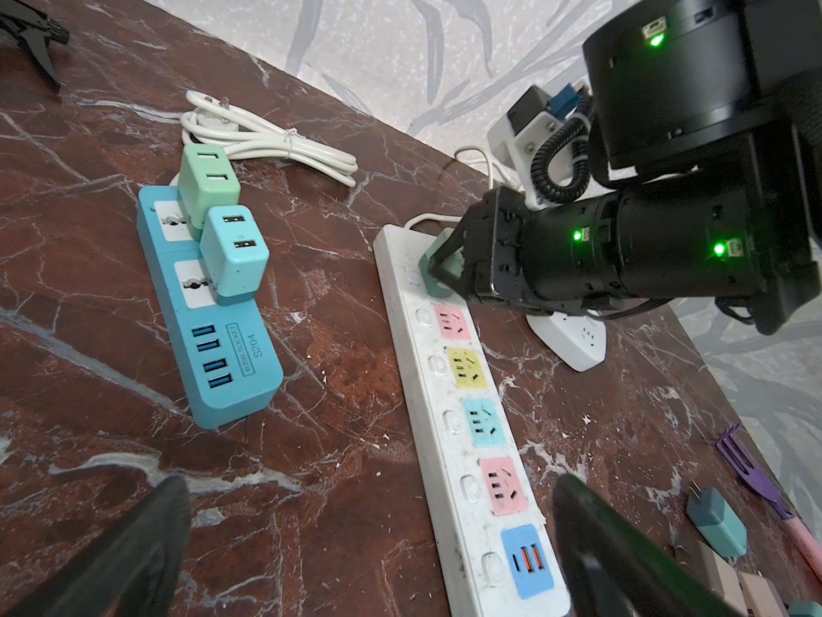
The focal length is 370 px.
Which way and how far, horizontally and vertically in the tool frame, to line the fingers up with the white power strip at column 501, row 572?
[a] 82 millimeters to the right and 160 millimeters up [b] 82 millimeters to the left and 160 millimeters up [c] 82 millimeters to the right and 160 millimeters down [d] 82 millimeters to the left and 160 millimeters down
c
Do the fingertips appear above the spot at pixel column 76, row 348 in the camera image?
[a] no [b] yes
a
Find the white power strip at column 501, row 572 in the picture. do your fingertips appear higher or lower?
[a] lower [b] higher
b
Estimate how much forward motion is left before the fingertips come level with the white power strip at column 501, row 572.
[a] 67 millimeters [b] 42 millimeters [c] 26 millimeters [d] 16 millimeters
a
